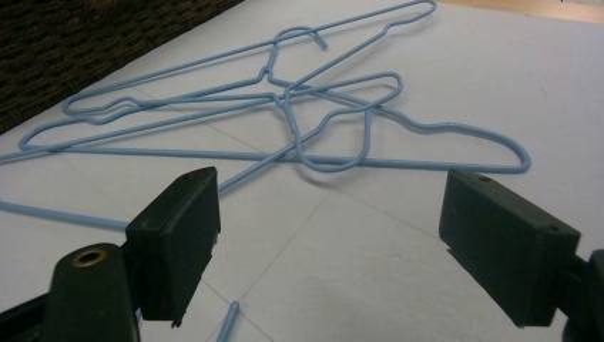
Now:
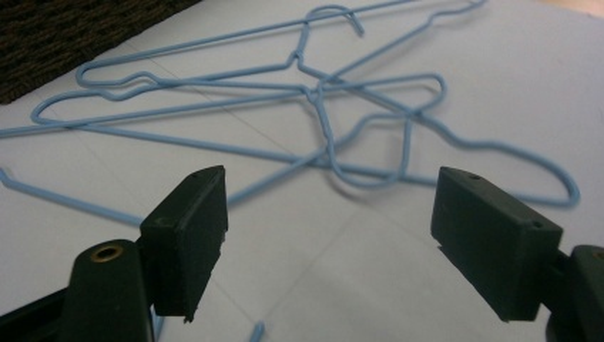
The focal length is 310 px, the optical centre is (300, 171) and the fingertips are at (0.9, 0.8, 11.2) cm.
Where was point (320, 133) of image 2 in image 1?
[289, 132]
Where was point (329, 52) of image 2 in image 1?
[296, 65]
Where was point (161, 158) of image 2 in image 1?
[141, 169]
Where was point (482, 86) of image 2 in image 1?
[435, 79]
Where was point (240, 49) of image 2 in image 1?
[214, 70]
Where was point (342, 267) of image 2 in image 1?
[314, 245]
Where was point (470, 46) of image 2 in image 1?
[423, 48]
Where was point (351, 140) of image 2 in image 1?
[316, 135]
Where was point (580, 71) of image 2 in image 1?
[522, 60]
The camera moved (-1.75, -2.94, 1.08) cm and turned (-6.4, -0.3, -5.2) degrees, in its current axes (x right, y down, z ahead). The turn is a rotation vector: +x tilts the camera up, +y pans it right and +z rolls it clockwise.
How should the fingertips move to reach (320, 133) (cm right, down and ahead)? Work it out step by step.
Same point in image 1: (289, 132)
Lens distortion: small
Corrected for the turn = (289, 132) rotated by (6.4, 0.3, 5.2) degrees = (296, 95)
Disparity in y = 95 − 133 = -38 px
Pixels from centre = 95 − 171 = -76 px
Depth = (focal length × move down − pixels from centre × move ahead) ÷ disparity = (310 × (-2.94) − (-76) × 1.08) ÷ (-38) = (-911.4 − (-82.08)) ÷ (-38) = -829.32 ÷ (-38) = 21.8 cm
Right of the camera = (x − centre x) × depth ÷ focal length = (320 − 300) × 21.8 ÷ 310 = 1.4 cm
Down from the camera = (y − centre y) × depth ÷ focal length = (133 − 171) × 21.8 ÷ 310 = -2.7 cm
Offset = (right, down, depth) − fingertips = (1.4, -2.7, 21.8) − (0.9, 0.8, 11.2) = (0.5, -3.5, 10.6) cm
Between the fingers? no
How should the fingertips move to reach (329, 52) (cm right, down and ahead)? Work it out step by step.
Same point in image 1: (296, 65)
Lens distortion: small
Corrected for the turn = (296, 65) rotated by (6.4, 0.3, 5.2) degrees = (309, 25)
Disparity in y = 25 − 52 = -27 px
Pixels from centre = 25 − 171 = -146 px
Depth = (focal length × move down − pixels from centre × move ahead) ÷ disparity = (310 × (-2.94) − (-146) × 1.08) ÷ (-27) = (-911.4 − (-157.68)) ÷ (-27) = -753.72 ÷ (-27) = 27.9 cm
Right of the camera = (x − centre x) × depth ÷ focal length = (329 − 300) × 27.9 ÷ 310 = 2.6 cm
Down from the camera = (y − centre y) × depth ÷ focal length = (52 − 171) × 27.9 ÷ 310 = -10.7 cm
Offset = (right, down, depth) − fingertips = (2.6, -10.7, 27.9) − (0.9, 0.8, 11.2) = (1.7, -11.5, 16.7) cm
Between the fingers? no
